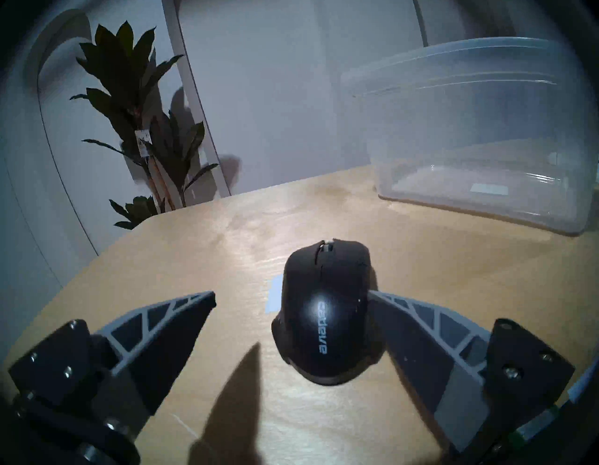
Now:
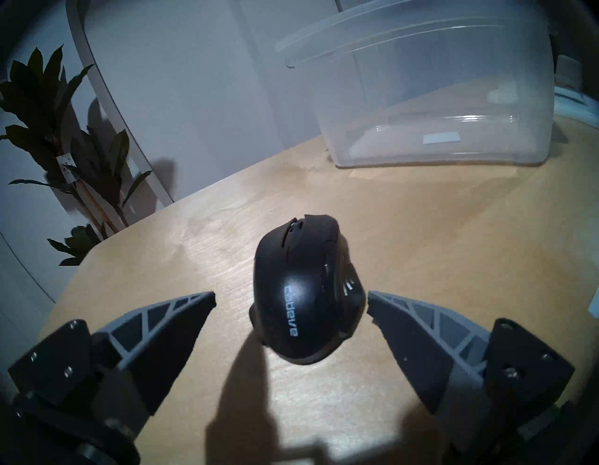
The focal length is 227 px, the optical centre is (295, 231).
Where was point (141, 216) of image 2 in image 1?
[197, 202]
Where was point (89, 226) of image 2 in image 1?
[151, 198]
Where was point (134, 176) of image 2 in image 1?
[201, 165]
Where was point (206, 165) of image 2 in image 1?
[268, 170]
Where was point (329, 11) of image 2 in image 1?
[413, 44]
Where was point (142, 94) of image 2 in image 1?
[224, 93]
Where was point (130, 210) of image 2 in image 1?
[191, 194]
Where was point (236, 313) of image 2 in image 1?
[245, 302]
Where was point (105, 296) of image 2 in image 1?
[144, 259]
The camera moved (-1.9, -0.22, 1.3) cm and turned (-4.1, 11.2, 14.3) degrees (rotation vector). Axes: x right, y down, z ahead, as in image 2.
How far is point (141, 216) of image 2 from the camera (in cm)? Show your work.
Match in image 1: (197, 202)
Lens distortion: too large to triangulate
Depth by eye: about 117.8 cm
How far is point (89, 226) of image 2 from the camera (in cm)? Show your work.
Match in image 1: (151, 198)
Lens distortion: too large to triangulate
Depth by eye: about 98.2 cm
